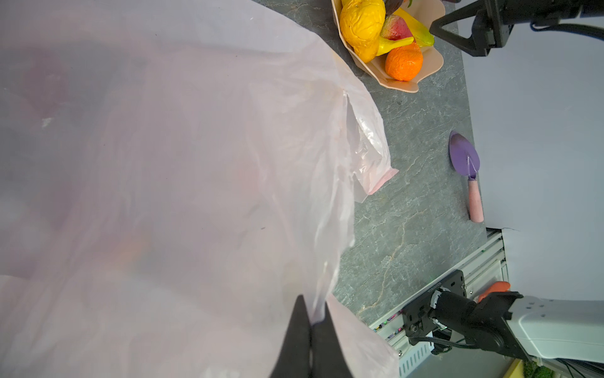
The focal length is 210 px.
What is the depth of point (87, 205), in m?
0.206
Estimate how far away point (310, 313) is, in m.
0.079
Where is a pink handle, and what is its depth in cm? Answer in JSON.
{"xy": [477, 217], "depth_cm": 52.3}
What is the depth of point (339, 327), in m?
0.145
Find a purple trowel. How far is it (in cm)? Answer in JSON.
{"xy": [462, 151], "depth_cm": 50.1}
